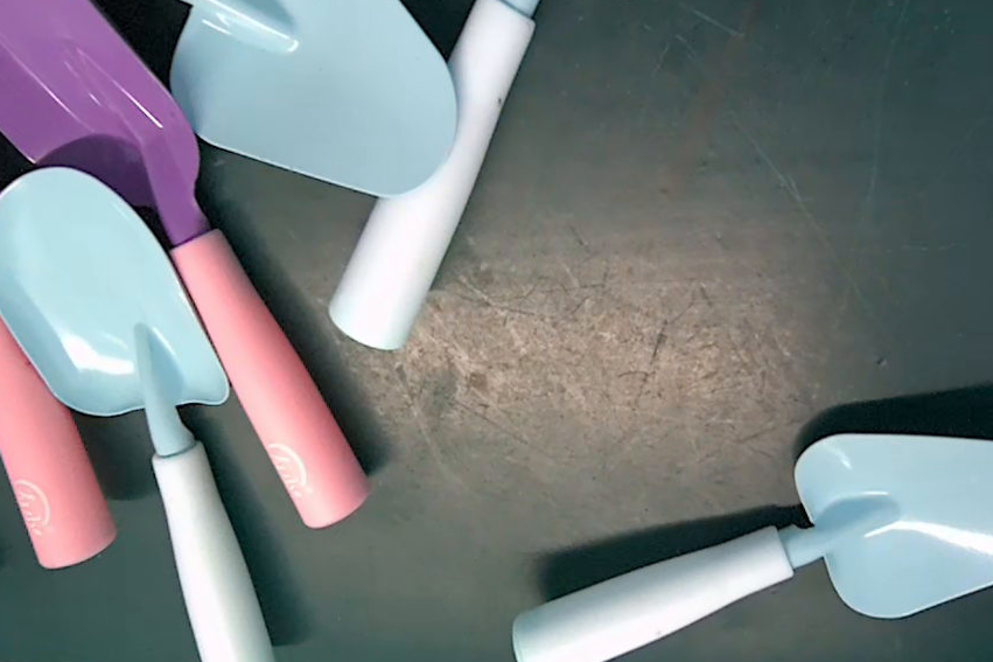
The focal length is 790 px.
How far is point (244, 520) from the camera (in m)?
0.312
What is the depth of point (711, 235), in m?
0.243
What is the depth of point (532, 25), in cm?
21.5
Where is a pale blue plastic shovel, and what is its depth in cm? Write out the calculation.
Pixel: (75, 269)
Opposite edges: (22, 176), (257, 600)
Size in the image = √((257 - 22)² + (600 - 176)²) = 485 px
Physical size ≈ 16.2 cm
Distance = focal length × physical size / size in the image = 790 × 16.2 / 485 = 26.4 cm
